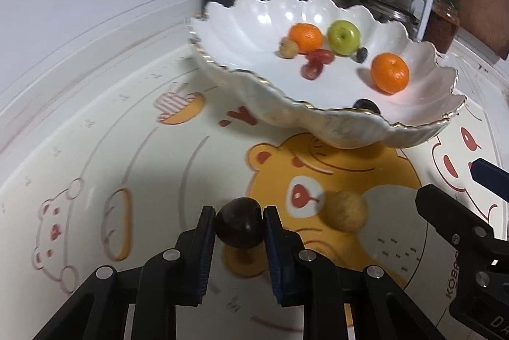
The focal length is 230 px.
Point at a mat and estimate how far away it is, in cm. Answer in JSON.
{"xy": [94, 163], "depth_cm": 17.3}
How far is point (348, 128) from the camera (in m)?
0.110
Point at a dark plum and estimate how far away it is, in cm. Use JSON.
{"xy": [240, 225], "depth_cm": 10.8}
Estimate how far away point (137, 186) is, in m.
0.159
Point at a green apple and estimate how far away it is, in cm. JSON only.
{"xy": [343, 36], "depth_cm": 23.5}
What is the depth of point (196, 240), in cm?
8.7
